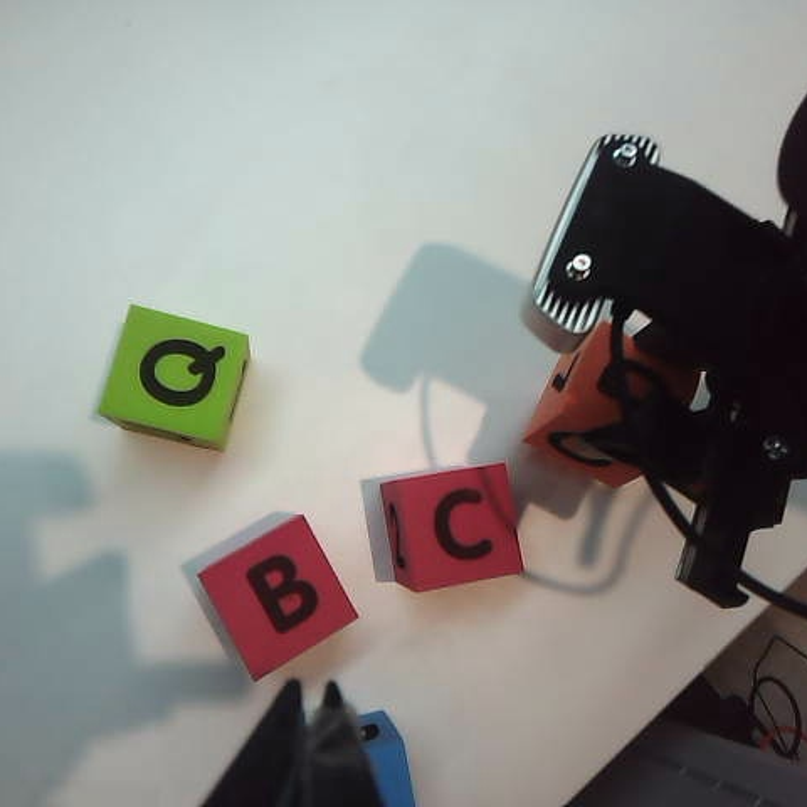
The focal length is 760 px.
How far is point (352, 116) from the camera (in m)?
0.410
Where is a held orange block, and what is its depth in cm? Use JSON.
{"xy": [589, 421], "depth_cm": 32.3}
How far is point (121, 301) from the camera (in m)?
0.379
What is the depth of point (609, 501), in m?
0.402
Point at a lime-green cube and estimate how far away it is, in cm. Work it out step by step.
Position in the image: (174, 375)
Opposite edges: (111, 361), (238, 394)
Apparent size = √((238 - 111)² + (394 - 361)²) = 131 px
Physical size ≈ 5.5 cm
Distance = focal length × physical size / apparent size = 760 × 5.5 / 131 = 31.9 cm
